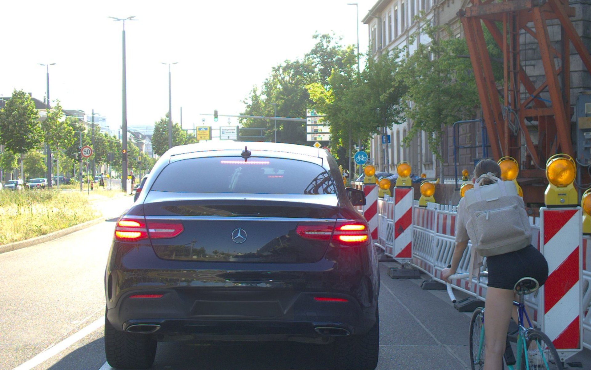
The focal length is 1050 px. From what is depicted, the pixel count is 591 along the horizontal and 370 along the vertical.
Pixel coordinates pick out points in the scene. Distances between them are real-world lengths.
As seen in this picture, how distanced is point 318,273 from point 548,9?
879 cm

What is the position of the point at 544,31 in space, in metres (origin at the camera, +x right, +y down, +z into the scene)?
(4.18, -2.47, 17.53)

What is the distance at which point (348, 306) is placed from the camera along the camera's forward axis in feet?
23.0

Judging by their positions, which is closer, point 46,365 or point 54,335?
point 46,365

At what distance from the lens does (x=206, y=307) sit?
688 centimetres

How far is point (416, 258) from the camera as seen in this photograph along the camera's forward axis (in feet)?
50.2

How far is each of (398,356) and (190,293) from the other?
2.55 m

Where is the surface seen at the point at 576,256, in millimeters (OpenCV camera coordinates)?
(1996, 525, 7432)

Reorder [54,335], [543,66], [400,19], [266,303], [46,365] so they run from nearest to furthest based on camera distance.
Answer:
[266,303] < [46,365] < [54,335] < [543,66] < [400,19]

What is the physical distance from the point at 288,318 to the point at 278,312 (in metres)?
0.08

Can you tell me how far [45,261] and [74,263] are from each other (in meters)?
0.71

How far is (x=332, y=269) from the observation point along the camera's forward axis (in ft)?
23.1

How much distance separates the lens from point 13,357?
28.0 ft

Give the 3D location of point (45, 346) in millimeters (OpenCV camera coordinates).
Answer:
(-2121, 1398, 9026)

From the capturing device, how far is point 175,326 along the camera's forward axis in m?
7.07

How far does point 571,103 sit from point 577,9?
275 centimetres

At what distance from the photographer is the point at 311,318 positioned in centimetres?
700

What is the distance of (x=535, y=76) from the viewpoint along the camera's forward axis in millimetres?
16460

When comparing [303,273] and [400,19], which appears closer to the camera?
[303,273]

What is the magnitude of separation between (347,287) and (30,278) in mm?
8488

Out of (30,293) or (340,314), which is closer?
(340,314)

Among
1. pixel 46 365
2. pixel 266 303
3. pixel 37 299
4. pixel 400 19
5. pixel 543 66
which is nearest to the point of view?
pixel 266 303

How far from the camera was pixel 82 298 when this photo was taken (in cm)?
1232
